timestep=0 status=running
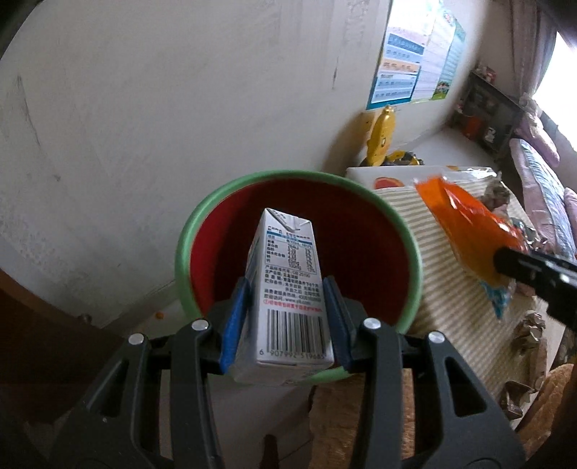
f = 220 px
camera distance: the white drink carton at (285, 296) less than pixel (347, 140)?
yes
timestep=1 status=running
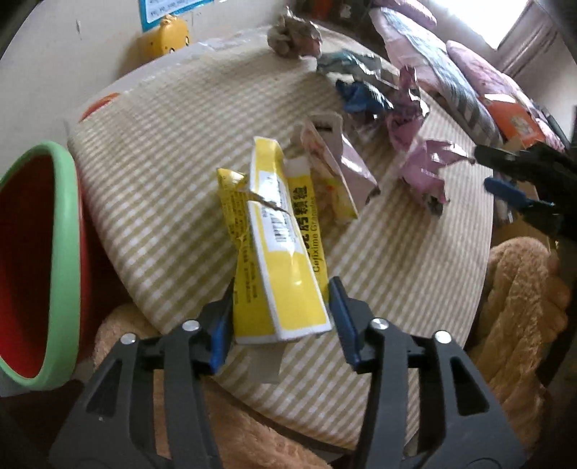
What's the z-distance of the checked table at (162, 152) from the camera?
approximately 16.0cm
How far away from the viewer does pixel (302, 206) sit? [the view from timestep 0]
approximately 29.7cm
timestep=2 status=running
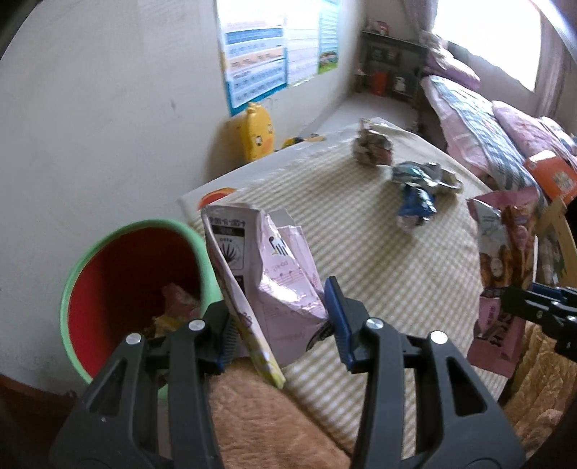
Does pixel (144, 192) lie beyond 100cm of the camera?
no
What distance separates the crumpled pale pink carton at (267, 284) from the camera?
approximately 8.5cm
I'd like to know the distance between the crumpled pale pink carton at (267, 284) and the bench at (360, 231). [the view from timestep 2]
approximately 22.1cm
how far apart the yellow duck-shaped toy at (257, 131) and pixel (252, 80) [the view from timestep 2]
approximately 20.3cm
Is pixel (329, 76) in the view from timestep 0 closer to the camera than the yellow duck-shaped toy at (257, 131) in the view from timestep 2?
yes
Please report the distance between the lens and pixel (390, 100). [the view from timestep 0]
approximately 66.3cm
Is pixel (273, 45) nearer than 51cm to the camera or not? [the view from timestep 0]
yes
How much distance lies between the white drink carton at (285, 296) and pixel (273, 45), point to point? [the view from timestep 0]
approximately 39.0cm
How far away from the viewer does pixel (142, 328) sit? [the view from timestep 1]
approximately 11.5cm
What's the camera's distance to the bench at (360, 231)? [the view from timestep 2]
approximately 28.0cm
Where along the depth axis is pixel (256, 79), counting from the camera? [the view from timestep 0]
approximately 32.6cm
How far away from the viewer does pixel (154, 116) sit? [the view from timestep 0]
approximately 25.5cm
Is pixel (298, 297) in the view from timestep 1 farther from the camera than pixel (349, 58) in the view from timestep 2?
no
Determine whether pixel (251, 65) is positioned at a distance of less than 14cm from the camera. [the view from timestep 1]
no
